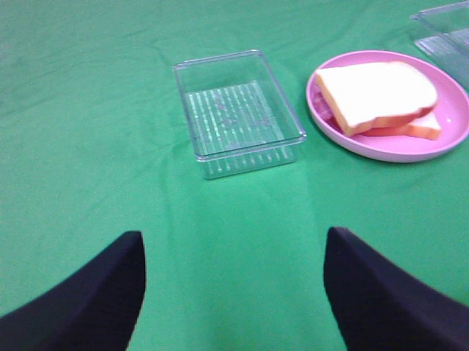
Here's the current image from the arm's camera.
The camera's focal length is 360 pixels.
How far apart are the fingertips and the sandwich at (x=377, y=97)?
40.2 cm

